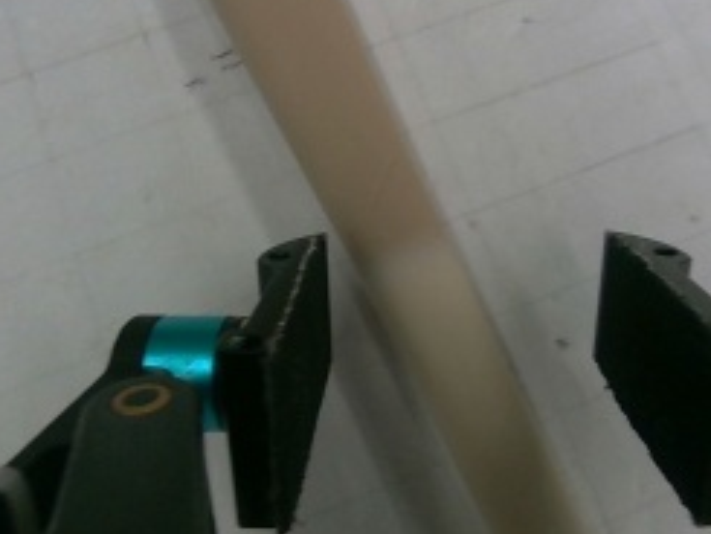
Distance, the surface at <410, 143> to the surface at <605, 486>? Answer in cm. About 7.0 cm
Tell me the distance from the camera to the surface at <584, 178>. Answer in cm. About 11.6 cm
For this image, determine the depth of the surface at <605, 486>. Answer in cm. About 10.5 cm
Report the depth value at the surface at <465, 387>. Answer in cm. About 10.1 cm
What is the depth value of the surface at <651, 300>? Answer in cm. About 7.5 cm
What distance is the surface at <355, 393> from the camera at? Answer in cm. About 11.1 cm
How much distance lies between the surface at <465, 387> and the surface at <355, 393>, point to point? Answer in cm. About 2.1 cm
